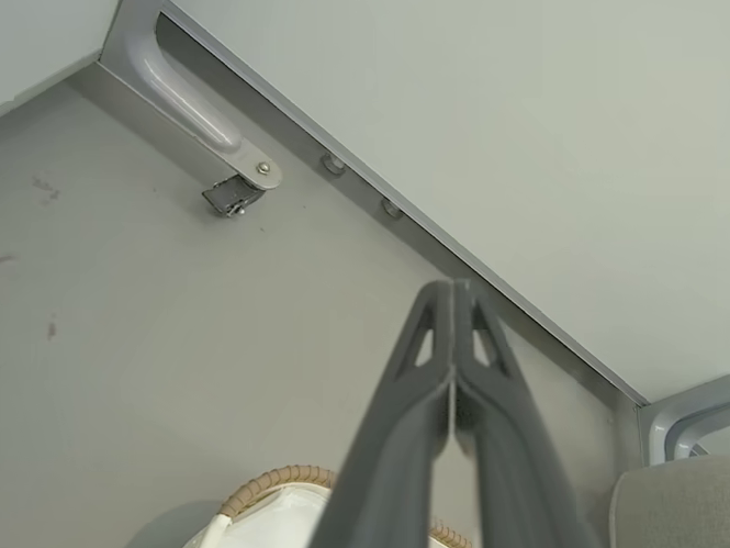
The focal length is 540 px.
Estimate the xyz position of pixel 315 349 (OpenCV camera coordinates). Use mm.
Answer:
(-55, 86, 624)

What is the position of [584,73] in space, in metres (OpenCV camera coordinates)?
(0.232, -0.214, 0.535)

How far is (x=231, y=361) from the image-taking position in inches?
22.03

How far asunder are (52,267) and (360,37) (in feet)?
1.252

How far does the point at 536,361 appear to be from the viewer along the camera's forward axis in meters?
0.854

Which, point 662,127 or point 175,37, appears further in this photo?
point 175,37

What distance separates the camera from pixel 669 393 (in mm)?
827

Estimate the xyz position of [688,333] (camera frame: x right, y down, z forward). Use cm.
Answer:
(47.6, 8.8, 72.8)

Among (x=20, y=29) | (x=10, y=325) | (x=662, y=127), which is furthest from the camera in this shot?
(x=662, y=127)

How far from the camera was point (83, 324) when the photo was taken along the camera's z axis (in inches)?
19.71

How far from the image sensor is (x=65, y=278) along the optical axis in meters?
0.510

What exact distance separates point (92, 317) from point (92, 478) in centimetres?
13.9

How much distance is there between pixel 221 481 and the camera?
0.499 metres

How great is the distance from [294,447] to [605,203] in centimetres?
45.9

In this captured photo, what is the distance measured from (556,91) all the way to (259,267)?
38.7 centimetres

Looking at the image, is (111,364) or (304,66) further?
(304,66)

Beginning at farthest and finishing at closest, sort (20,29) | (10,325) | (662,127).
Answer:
(662,127)
(10,325)
(20,29)

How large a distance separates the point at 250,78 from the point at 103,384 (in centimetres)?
39.1

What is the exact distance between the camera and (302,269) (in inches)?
26.30

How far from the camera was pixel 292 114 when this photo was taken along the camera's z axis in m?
0.685

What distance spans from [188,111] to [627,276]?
580 millimetres

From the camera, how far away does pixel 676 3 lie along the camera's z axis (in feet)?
1.519
